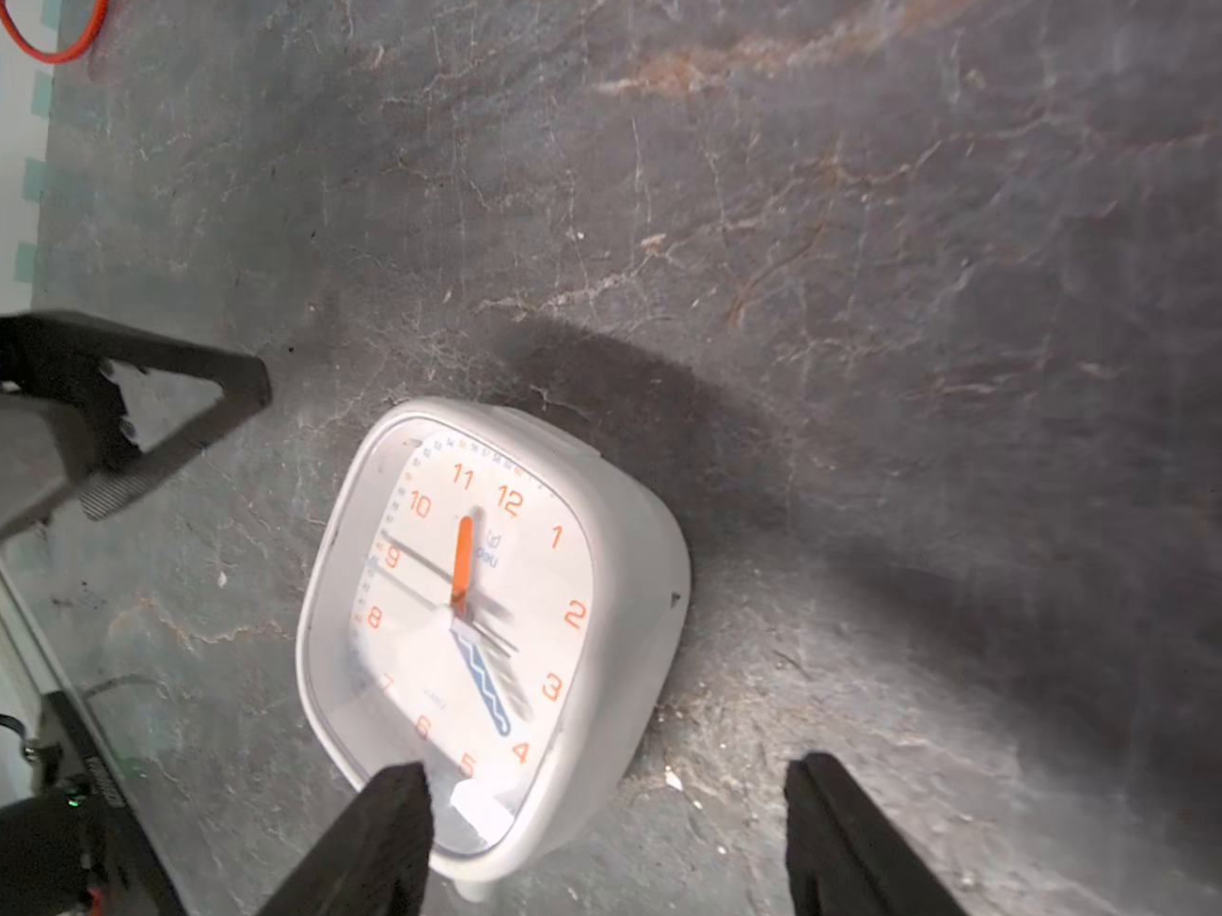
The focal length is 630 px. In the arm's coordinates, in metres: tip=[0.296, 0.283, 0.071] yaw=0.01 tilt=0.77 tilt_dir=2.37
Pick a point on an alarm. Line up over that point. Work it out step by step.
Alarm: at (498, 593)
Where the gripper would land: (760, 700)
Offset right in the image ≈ -0.051 m
Offset up in the image ≈ 0.022 m
Image right, in the arm's axes = (cos(yaw), sin(yaw)) = (cos(0.01), sin(0.01)) = (1.000, 0.010)
Image up, in the arm's axes = (-sin(yaw), cos(yaw)) = (-0.010, 1.000)
Move = offset right × image right + offset up × image up = -0.051 × (1.000, 0.010) + 0.022 × (-0.010, 1.000) = (-0.051, 0.021) m
New position = tip + move = (0.296, 0.283) + (-0.051, 0.021) = (0.245, 0.304) m
Distance to move = √((-0.051)² + 0.021²) = 0.055 m
Lined up before the move (within 0.02 m)? 0.055 ≥ 0.02, so no
